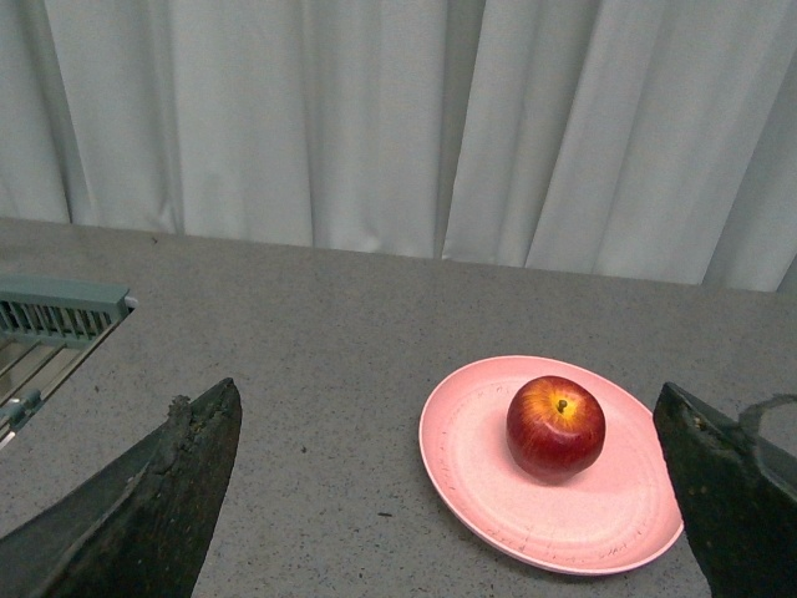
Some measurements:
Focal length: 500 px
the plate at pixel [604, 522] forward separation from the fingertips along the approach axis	173 millimeters
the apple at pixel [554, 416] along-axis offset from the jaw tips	214 millimeters
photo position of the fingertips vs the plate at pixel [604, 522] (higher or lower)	higher
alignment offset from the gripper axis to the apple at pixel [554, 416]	right by 113 millimeters, then down by 202 millimeters
